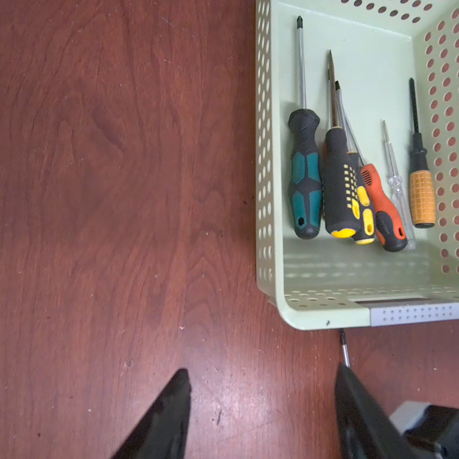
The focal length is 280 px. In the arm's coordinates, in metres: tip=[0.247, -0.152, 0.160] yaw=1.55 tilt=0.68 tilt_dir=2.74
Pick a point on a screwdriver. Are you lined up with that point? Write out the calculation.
Screwdriver: at (303, 121)
Going straight down, the gripper lands at: (215, 305)
Error right in the picture ≈ 0.071 m
Error up in the picture ≈ 0.152 m
Picture right, in the arm's axes = (cos(yaw), sin(yaw)) = (cos(1.55), sin(1.55)) = (0.021, 1.000)
Picture up, in the arm's axes = (-sin(yaw), cos(yaw)) = (-1.000, 0.021)
Move = error right × picture right + error up × picture up = 0.071 × (0.021, 1.000) + 0.152 × (-1.000, 0.021) = (-0.151, 0.074) m
Goal = tip + move = (0.247, -0.152) + (-0.151, 0.074) = (0.096, -0.078) m
Length of the move = √((-0.151)² + 0.074²) = 0.168 m
Lined up (within 0.02 m)? 0.168 ≥ 0.02, so no
